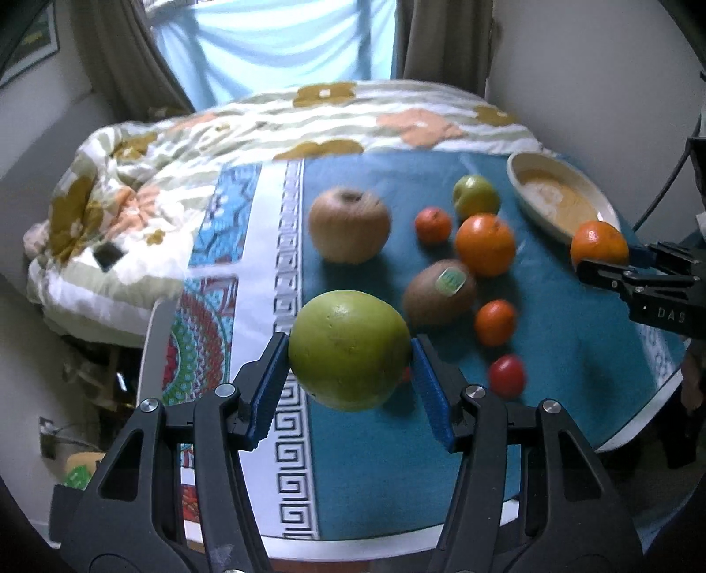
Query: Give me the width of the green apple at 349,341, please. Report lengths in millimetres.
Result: Approximately 49 millimeters.
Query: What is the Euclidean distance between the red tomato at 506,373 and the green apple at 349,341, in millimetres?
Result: They're about 142 millimeters apart.
